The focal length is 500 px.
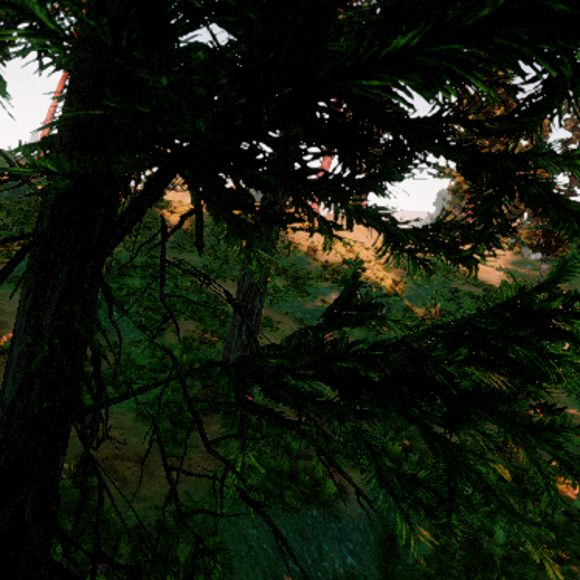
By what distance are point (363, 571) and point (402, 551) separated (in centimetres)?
113

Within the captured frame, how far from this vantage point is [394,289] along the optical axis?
26100 millimetres

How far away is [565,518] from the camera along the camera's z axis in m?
10.8

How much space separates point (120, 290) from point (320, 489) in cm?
916

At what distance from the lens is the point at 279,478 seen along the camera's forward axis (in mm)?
8355

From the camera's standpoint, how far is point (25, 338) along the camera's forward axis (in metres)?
2.14

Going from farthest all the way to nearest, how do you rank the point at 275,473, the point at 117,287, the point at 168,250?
1. the point at 168,250
2. the point at 117,287
3. the point at 275,473

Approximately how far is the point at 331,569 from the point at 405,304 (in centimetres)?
1846

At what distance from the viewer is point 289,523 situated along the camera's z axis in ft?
25.5

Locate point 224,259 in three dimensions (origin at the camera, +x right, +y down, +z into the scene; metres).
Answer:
(-3.56, -1.73, 25.82)

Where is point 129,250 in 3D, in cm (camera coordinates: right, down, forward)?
(-636, -163, 1898)

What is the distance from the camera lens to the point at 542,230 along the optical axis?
3872 centimetres

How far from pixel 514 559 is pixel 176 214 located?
2530cm

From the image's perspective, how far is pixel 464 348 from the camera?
3156 mm

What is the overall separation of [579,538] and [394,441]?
3.73 m

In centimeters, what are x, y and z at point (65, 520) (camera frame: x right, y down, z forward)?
(-284, 282, 650)

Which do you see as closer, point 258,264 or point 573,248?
point 258,264

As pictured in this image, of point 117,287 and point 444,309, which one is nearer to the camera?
point 117,287

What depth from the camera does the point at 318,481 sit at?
8648mm

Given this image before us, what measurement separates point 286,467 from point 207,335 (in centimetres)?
599

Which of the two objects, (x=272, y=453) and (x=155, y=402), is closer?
(x=272, y=453)

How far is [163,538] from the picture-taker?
21.5ft

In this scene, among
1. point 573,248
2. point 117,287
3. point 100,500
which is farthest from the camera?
point 117,287
